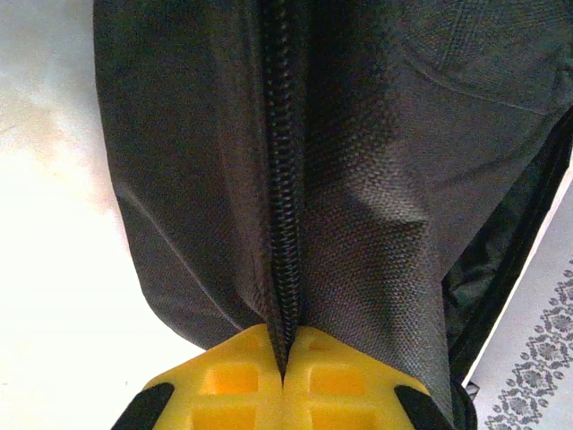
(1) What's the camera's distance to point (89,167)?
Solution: It's roughly 15.7 centimeters from the lens.
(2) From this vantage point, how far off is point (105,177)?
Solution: Estimated at 16.2 centimeters.
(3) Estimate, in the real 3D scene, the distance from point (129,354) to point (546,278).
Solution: It comes to 77.6 centimeters.
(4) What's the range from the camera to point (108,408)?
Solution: About 20.6 centimeters.
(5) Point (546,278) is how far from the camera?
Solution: Close to 68.2 centimeters.
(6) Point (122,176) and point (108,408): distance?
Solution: 14.5 centimeters or so.
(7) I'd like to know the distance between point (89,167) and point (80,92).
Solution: About 3.2 centimeters.
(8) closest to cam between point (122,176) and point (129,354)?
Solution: The nearer one is point (122,176).
